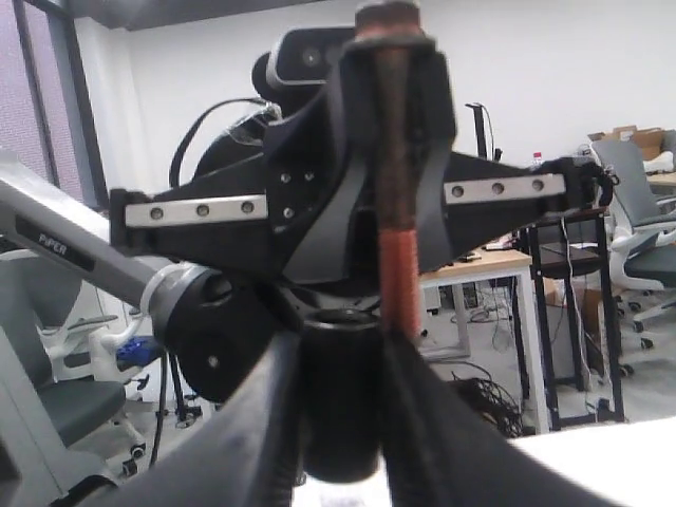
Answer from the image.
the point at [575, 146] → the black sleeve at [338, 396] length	177 inches
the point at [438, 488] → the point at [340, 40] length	8 inches
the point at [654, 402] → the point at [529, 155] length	96 inches
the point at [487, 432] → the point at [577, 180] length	6 inches
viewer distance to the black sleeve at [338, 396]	4 inches
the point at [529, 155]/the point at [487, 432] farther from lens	the point at [529, 155]
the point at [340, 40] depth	9 inches
